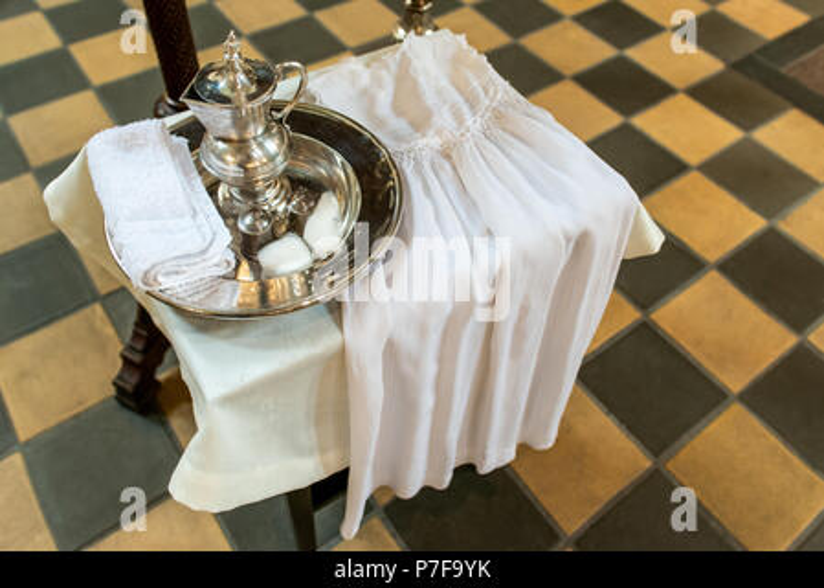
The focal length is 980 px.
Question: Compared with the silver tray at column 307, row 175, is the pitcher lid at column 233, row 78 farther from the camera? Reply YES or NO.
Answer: NO

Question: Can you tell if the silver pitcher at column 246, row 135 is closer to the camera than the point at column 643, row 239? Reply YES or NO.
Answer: YES

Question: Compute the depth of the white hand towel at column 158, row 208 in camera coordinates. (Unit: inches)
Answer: 46.4 in

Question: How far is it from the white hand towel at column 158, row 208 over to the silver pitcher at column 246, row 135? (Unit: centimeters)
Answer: 14.1 cm

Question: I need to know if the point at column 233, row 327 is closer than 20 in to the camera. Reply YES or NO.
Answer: NO

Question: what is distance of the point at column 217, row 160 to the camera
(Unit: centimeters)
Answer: 122.9 cm

